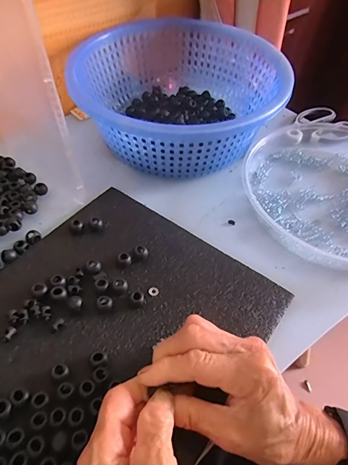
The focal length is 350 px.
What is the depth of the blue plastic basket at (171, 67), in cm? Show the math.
Edge pixels: (66, 89), (293, 89)
Actual size ≈ 30.6 cm
Size in pixels = 293 - 66 = 227 px
Depth = focal length · actual size / size in pixels = 350 · 30.6 / 227 = 47.2 cm
